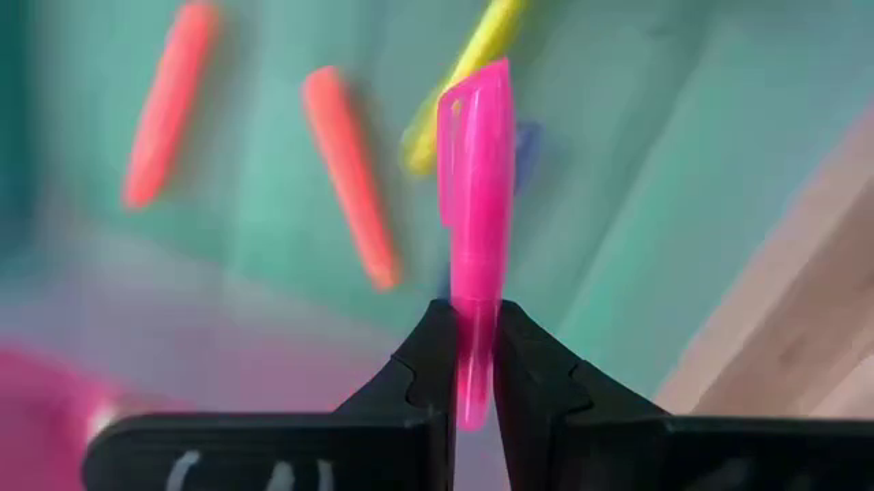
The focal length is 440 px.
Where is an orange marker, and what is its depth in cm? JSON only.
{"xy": [332, 122], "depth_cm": 16.1}
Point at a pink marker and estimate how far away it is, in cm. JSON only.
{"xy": [474, 109], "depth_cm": 8.3}
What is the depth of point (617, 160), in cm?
15.8
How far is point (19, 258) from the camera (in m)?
0.174
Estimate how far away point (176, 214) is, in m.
0.193
